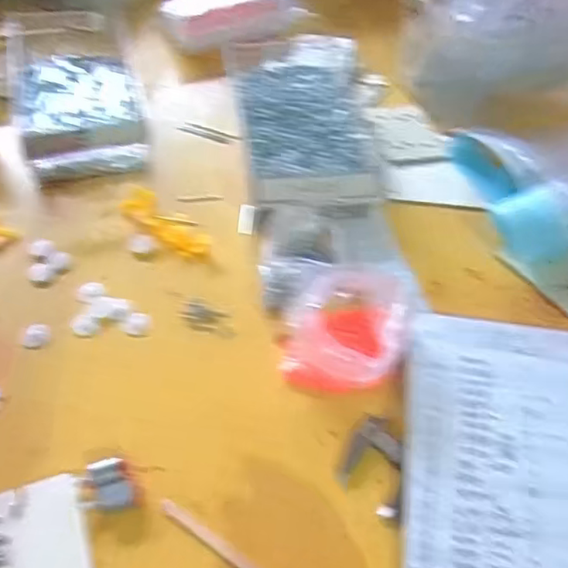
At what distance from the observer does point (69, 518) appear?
398 mm

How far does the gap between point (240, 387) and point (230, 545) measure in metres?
0.122

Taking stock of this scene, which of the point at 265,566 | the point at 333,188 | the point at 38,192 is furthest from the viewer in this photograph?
the point at 38,192

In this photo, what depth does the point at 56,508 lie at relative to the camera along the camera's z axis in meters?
0.402

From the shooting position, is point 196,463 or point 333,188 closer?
point 196,463

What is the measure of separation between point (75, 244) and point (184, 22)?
13.67 inches

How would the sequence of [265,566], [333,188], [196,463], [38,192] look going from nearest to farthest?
1. [265,566]
2. [196,463]
3. [333,188]
4. [38,192]

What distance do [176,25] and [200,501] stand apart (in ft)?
1.962

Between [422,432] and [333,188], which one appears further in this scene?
[333,188]

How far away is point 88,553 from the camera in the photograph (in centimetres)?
38.8

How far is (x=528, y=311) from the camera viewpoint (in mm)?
543

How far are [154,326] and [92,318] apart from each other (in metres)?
0.053

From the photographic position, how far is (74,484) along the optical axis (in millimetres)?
411

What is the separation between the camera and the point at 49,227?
0.614 meters

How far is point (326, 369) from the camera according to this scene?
1.543 feet

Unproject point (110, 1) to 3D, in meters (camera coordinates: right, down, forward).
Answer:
(-0.229, -0.372, 0.797)

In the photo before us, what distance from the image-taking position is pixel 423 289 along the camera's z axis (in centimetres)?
55.5

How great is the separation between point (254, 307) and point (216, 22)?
0.422m

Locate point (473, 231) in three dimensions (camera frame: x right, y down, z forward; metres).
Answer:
(0.180, -0.050, 0.591)

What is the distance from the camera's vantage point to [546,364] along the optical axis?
491mm

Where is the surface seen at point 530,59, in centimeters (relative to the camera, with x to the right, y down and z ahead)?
(26.7, -24.3, 67.5)

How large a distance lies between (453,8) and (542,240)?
277 mm

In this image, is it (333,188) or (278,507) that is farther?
(333,188)
